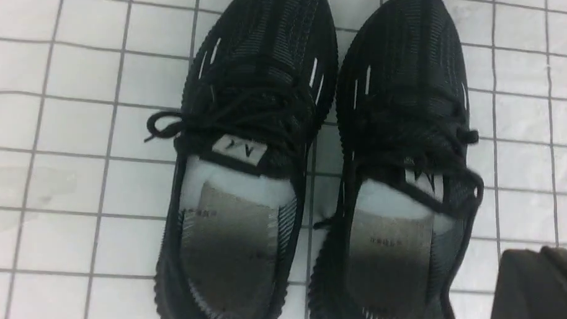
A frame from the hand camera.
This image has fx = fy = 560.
depth from camera for point <471, 51>
I need it in centimeters. Round it. Use a full sentence.
=> Point <471, 51> sits 45 cm from the camera.
How far away from the viewer does point <389, 293> sit? I need it in centimeters. Round it. Use a full sentence.
=> From the viewpoint of this photo, point <389, 293> is 31 cm away.
For this photo, is point <214, 142> or point <99, 17> closer to the camera? Use a full sentence.
=> Measured from the camera, the closer of point <214, 142> and point <99, 17> is point <214, 142>.
Need the closer of point <435, 278> and point <120, 264> to the camera. Use a full sentence.
=> Of point <435, 278> and point <120, 264>, the one in front from the camera's view is point <435, 278>.
Depth reading at point <370, 92>? I need it in centimeters. Round it. Use a full sentence.
=> Seen from the camera, point <370, 92> lies at a depth of 37 cm.
